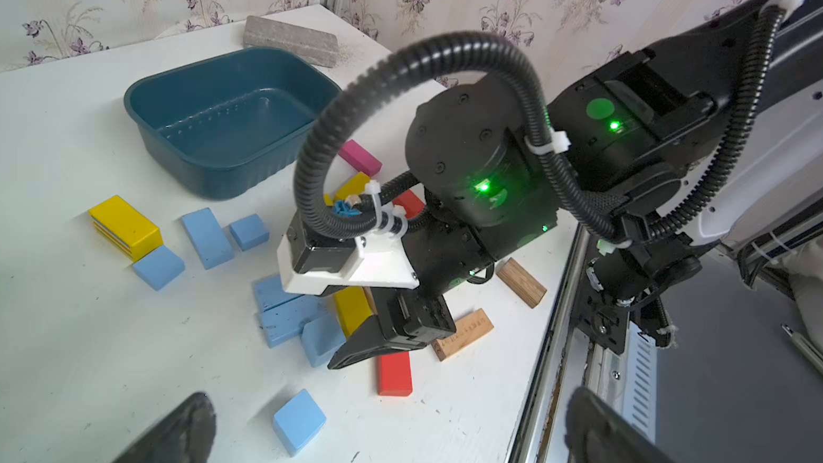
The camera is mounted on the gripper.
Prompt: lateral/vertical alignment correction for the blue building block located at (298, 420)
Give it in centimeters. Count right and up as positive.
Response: -7.3, -17.7

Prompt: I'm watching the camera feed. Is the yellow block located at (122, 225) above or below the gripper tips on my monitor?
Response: above

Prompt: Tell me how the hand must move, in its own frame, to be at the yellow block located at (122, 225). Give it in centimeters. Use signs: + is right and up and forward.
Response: -25.1, -7.6, 22.5

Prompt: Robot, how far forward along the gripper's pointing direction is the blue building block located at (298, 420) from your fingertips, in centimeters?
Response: 11.4

